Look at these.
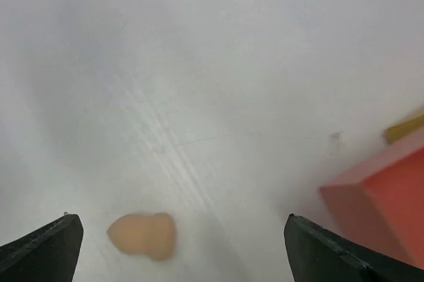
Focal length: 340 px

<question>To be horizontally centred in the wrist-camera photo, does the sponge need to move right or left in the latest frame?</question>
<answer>Right.</answer>
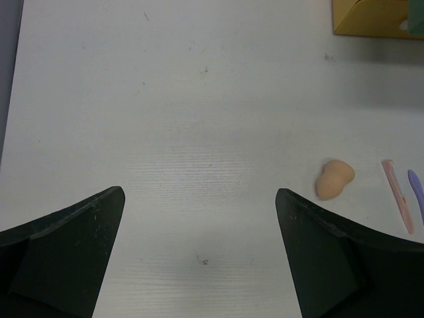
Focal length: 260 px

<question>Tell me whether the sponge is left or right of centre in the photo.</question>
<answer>Right.</answer>
